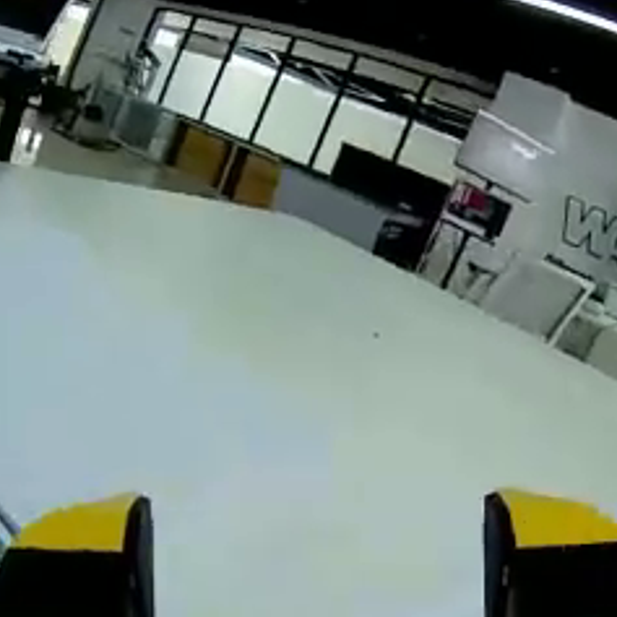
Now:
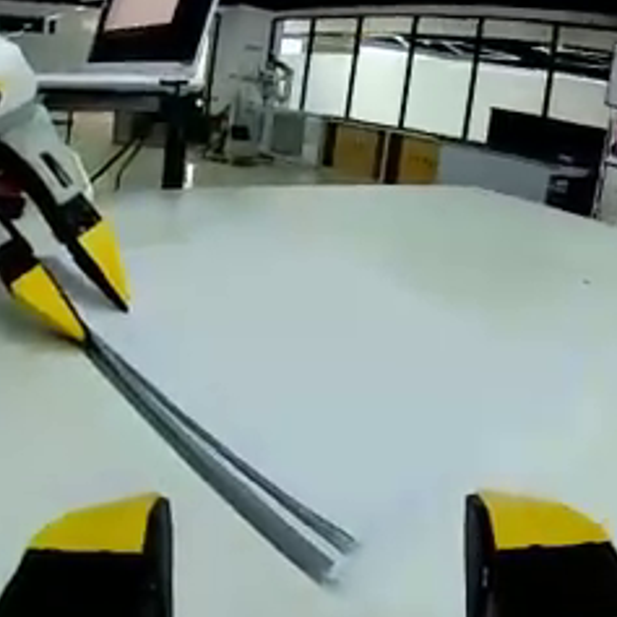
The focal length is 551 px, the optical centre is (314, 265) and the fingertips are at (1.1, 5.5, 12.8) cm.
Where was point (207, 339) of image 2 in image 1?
out of view
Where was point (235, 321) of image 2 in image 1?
[8, 311]
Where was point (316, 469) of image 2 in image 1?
[32, 476]
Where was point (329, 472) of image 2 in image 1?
[43, 481]
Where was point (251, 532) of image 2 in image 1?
out of view
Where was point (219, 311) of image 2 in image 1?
out of view
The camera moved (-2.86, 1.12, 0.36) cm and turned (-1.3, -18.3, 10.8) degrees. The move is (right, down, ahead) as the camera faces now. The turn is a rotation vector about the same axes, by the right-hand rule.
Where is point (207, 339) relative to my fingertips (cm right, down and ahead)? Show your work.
Match in image 1: out of view, so can't triangulate
Depth ~ 27.8 cm
Right of the camera = (x - centre x) * depth / focal length = (207 - 314) * 27.8 / 551 = -5.4 cm
Down from the camera = (y - centre y) * depth / focal length = (339 - 265) * 27.8 / 551 = 3.7 cm
From the fingertips = (right, down, depth) - fingertips = (-5.4, 3.7, 27.8) - (1.1, 5.5, 12.8) = (-6.5, -1.8, 15.0) cm
Is that point where the fingertips would close? no
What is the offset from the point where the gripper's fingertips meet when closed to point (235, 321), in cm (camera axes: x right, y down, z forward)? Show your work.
Match in image 1: (8, 311)
Lens distortion: too large to triangulate
Depth ~ 30.6 cm
Right of the camera = (x - centre x) * depth / focal length = (235 - 314) * 30.6 / 551 = -4.4 cm
Down from the camera = (y - centre y) * depth / focal length = (321 - 265) * 30.6 / 551 = 3.1 cm
From the fingertips = (right, down, depth) - fingertips = (-4.4, 3.1, 30.6) - (1.1, 5.5, 12.8) = (-5.5, -2.4, 17.8) cm
Is that point where the fingertips would close? no
